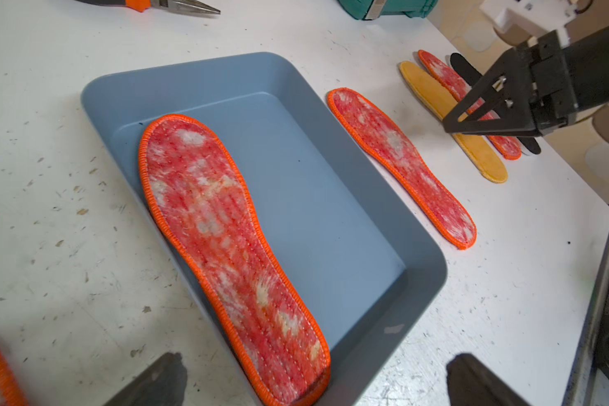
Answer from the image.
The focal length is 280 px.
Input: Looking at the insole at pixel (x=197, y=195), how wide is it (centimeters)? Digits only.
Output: 5.4
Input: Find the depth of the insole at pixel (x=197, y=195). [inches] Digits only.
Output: 8.5
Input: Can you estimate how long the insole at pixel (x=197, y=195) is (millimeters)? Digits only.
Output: 236
